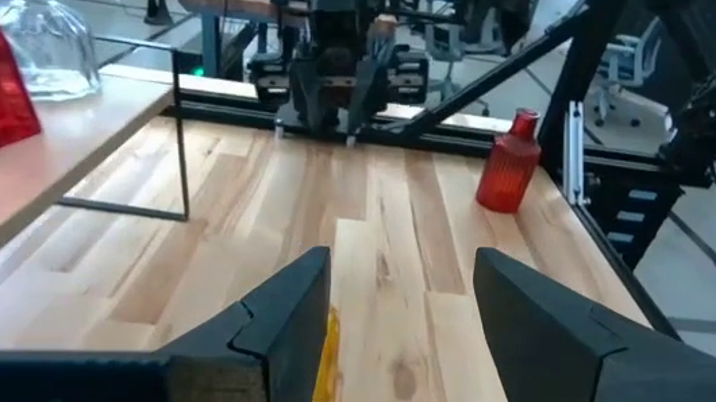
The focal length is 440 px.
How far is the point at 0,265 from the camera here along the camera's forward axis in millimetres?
381

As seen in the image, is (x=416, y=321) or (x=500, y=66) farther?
(x=500, y=66)

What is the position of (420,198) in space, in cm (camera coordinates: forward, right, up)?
(56.0, 8.1, 0.3)

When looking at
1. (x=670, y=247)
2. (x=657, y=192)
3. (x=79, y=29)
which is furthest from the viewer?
(x=670, y=247)

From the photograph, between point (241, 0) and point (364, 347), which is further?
point (241, 0)

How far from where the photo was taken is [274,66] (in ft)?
1.50

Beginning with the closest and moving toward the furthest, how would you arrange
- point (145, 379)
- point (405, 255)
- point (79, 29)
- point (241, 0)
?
point (145, 379)
point (79, 29)
point (405, 255)
point (241, 0)

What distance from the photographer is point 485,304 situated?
0.10 m

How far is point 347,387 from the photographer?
0.33m

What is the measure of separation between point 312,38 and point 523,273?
416 millimetres

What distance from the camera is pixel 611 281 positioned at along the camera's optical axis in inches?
18.53

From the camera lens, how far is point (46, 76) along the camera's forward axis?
1.059 feet

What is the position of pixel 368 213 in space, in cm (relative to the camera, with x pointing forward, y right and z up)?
(51.8, 1.2, -1.5)

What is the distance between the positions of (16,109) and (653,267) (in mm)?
2327

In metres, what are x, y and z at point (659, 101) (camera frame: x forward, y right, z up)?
(3.369, 2.400, 0.789)

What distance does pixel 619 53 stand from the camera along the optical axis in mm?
3359

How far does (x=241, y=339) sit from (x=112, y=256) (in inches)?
15.84

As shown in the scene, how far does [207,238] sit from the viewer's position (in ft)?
1.46

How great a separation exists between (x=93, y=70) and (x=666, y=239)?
2.57 meters

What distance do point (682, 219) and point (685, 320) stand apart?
928 mm

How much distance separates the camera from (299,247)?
45.3 centimetres

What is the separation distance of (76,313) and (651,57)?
13.300 feet

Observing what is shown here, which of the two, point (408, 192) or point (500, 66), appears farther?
point (500, 66)
